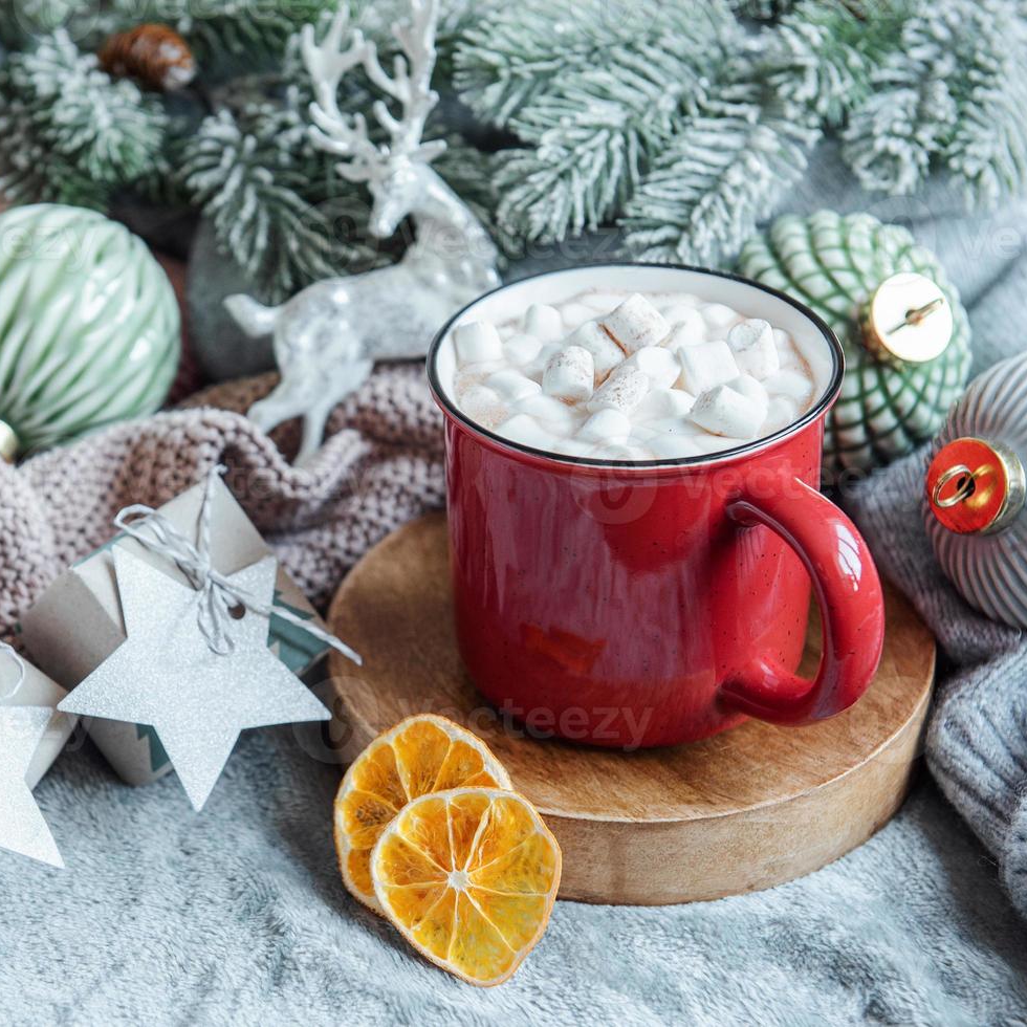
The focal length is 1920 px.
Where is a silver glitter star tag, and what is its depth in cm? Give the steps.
Location: (193, 674)
Edge pixels: (121, 607), (314, 720)
Size in pixels = √((314 - 121)² + (720 - 607)²) = 224 px
Actual size ≈ 5.3 cm
Depth = focal length × actual size / size in pixels = 1920 × 5.3 / 224 = 45.4 cm
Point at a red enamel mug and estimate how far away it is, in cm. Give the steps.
Location: (654, 555)
Edge pixels: (428, 372), (858, 694)
Size in pixels = √((858 - 428)² + (694 - 372)²) = 537 px
Actual size ≈ 11.9 cm
Depth = focal length × actual size / size in pixels = 1920 × 11.9 / 537 = 42.5 cm
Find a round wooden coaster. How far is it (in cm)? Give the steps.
Location: (645, 792)
Edge pixels: (332, 658), (889, 818)
Size in pixels = √((889 - 332)² + (818 - 658)²) = 580 px
Actual size ≈ 13.3 cm
Depth = focal length × actual size / size in pixels = 1920 × 13.3 / 580 = 44.0 cm
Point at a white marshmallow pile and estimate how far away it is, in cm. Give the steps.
Location: (632, 377)
Edge pixels: (458, 374), (814, 383)
Size in pixels = √((814 - 458)² + (383 - 374)²) = 356 px
Actual size ≈ 7.9 cm
Depth = focal length × actual size / size in pixels = 1920 × 7.9 / 356 = 42.6 cm
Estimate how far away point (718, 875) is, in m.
0.433
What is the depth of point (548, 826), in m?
0.426
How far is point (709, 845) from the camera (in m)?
0.428
